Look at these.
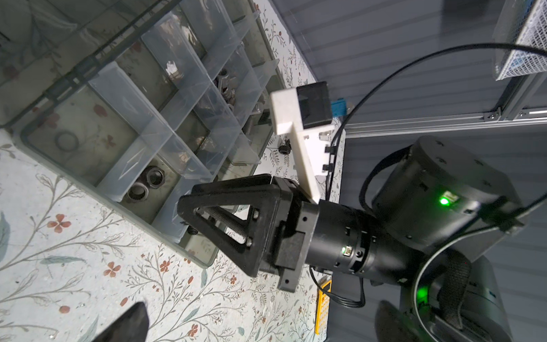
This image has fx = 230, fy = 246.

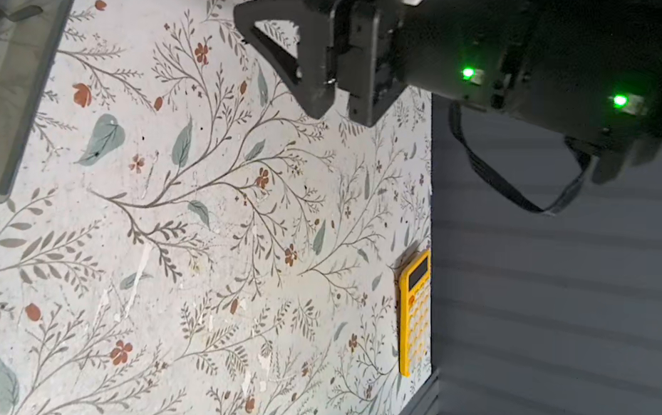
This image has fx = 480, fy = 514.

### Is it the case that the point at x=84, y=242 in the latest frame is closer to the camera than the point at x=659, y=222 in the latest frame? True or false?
true

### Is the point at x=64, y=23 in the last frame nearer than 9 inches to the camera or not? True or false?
true

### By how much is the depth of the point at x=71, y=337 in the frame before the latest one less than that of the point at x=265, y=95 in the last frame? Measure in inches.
7.5 inches

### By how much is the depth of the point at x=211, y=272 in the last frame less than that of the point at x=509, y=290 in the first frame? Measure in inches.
11.1 inches

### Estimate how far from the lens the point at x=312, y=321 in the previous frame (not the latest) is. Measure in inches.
26.0 inches

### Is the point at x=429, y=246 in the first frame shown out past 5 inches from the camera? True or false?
true

